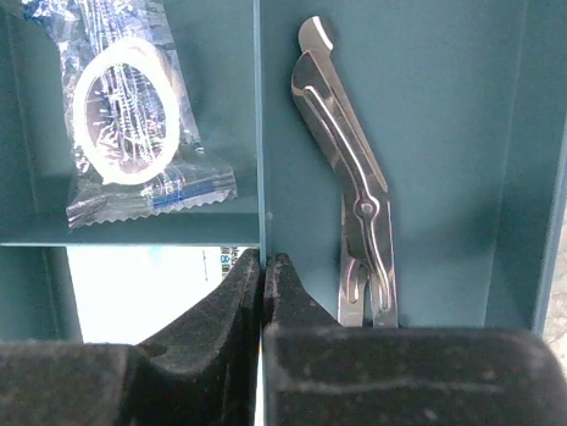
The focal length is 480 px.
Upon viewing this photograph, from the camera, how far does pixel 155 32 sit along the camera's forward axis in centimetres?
12.7

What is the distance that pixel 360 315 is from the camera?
162 millimetres

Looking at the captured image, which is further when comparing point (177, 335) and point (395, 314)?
point (395, 314)

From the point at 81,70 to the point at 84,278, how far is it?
0.238ft

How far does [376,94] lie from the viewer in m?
0.143

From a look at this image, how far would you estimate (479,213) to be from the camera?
0.152 m

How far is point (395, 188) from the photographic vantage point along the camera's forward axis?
15.1 centimetres

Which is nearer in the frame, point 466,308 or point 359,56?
point 359,56

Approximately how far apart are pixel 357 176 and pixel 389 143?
0.014m

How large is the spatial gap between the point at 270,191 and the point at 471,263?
70 mm

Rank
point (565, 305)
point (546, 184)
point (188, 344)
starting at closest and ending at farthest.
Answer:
point (188, 344) < point (546, 184) < point (565, 305)

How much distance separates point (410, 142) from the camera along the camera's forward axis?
0.480 ft

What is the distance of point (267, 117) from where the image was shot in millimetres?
143

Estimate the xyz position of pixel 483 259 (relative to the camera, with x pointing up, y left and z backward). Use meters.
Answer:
(-0.015, -0.066, -0.157)

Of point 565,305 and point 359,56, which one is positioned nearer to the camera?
point 359,56

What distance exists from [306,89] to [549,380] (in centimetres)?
11.7

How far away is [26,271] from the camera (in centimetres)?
15.6

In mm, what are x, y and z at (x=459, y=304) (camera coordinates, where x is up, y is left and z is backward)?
(-31, -60, -162)

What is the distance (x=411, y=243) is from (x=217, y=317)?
8.6 centimetres

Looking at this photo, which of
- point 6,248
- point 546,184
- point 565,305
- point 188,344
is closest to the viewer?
point 188,344

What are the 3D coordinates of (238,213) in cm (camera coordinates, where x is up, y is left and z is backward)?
(0.0, 1.5, -15.6)

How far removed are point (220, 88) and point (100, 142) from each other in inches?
1.57

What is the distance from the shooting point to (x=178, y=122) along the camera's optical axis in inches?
5.22
